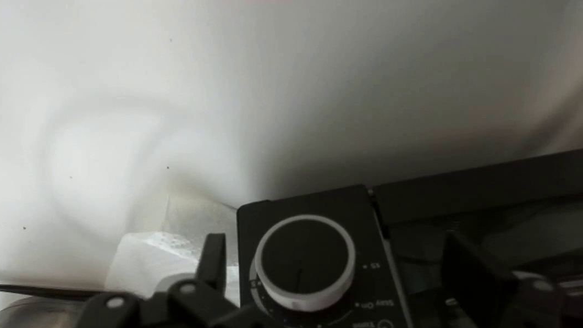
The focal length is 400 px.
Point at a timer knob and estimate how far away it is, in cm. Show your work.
Position in the image: (304, 255)
Edge pixels: (253, 263), (354, 263)
Span in the image = 354 - 253 = 101 px
True span ≈ 4.3 cm
Distance = focal length × true span / span in the image = 400 × 4.3 / 101 = 17.0 cm
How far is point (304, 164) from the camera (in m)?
0.228
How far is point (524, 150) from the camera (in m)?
0.225
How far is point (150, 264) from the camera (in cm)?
27.0
